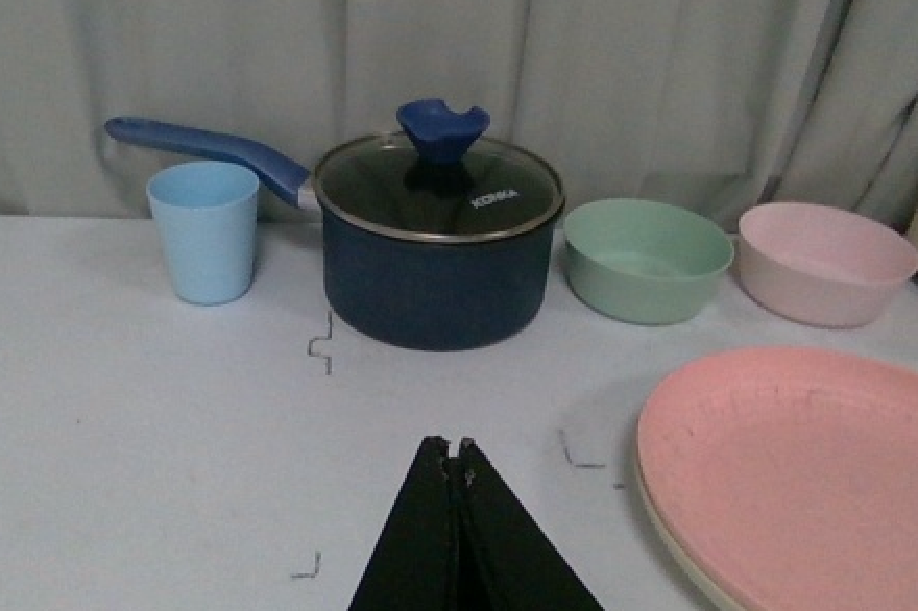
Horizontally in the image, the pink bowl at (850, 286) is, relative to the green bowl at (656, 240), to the right.
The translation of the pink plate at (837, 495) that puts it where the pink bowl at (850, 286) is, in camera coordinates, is 7.9 cm to the right, 10.7 cm up and 12.1 cm forward.
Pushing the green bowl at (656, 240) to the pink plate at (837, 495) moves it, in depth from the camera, closer
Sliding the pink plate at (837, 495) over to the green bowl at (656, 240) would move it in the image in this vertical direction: up.
